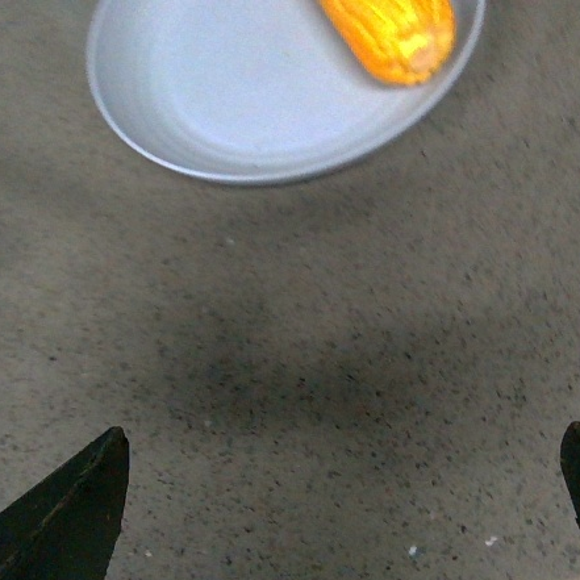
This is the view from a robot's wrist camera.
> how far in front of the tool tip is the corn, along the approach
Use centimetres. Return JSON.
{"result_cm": 20.9}
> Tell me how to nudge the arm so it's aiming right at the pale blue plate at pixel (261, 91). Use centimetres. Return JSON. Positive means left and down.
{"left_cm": 3.1, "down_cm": -3.4}
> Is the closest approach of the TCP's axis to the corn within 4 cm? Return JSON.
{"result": false}
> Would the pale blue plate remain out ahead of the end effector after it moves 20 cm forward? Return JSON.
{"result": true}
